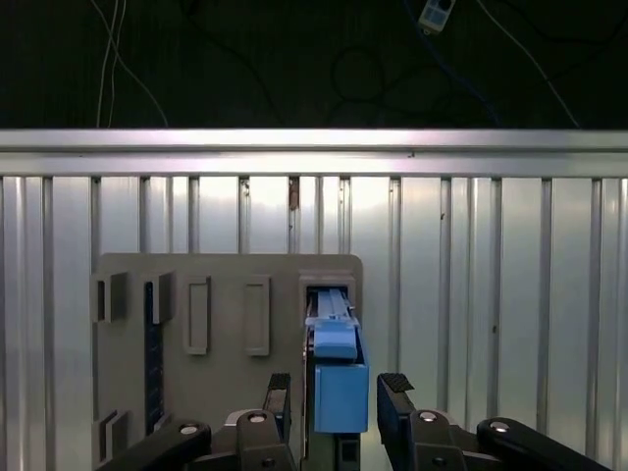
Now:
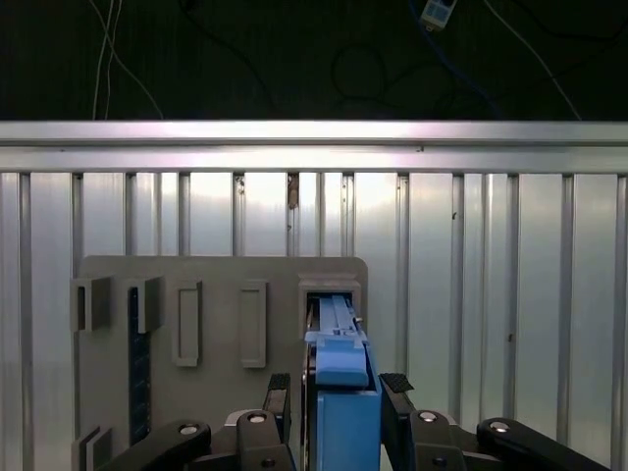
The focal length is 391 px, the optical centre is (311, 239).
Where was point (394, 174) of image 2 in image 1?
[387, 178]
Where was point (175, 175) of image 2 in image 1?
[185, 179]
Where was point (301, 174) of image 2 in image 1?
[301, 178]
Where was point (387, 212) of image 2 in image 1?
[380, 213]
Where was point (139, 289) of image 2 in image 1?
[154, 284]
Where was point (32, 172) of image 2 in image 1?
[54, 176]
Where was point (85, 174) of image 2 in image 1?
[103, 178]
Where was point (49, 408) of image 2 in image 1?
[69, 393]
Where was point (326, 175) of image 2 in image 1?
[324, 179]
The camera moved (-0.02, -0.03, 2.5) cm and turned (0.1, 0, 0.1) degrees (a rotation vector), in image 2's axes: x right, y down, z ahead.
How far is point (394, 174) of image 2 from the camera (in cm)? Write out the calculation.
Match in image 1: (387, 178)
Lens distortion: small
Corrected for the turn = (387, 178) rotated by (-0.1, 0, -0.1) degrees = (387, 179)
Parallax in x = 387 - 394 = -7 px, too small to triangulate
Depth ~ 28.4 cm
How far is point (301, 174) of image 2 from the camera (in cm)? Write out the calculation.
Match in image 1: (301, 178)
Lens distortion: small
Corrected for the turn = (301, 178) rotated by (-0.1, 0, -0.1) degrees = (301, 179)
Parallax in y = 179 - 174 = 5 px, too small to triangulate
Depth ~ 28.4 cm
